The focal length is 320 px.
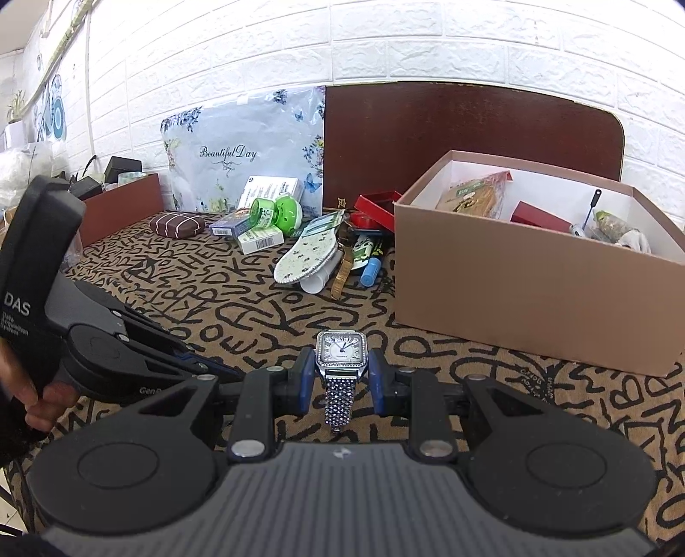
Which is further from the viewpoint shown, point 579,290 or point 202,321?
point 202,321

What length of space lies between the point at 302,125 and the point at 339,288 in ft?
1.09

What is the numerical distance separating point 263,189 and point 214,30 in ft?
1.38

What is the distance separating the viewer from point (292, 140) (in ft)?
1.74

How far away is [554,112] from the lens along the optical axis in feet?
1.14

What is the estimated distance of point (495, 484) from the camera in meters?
0.04

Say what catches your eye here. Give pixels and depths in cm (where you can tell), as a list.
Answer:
- brown cardboard box (534, 274): 21.1 cm
- gold watch band (342, 274)
- red box (377, 210): 39.0 cm
- brown pouch (177, 223): 55.5 cm
- brown board (450, 133): 40.3 cm
- silver square-faced watch (341, 351): 12.7 cm

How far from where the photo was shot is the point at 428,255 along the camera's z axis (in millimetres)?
248

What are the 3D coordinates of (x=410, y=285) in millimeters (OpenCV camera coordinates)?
(55, -1, 270)

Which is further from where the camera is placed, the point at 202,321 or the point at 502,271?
the point at 202,321

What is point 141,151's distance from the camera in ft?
2.40

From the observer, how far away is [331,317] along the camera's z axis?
1.055 feet

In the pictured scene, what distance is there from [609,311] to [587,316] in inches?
0.80

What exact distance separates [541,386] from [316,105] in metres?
0.52

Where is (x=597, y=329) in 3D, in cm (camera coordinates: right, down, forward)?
(20.0, 3.4, 19.7)

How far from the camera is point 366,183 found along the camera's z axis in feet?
1.61

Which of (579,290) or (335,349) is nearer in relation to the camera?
(335,349)

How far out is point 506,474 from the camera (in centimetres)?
4.6
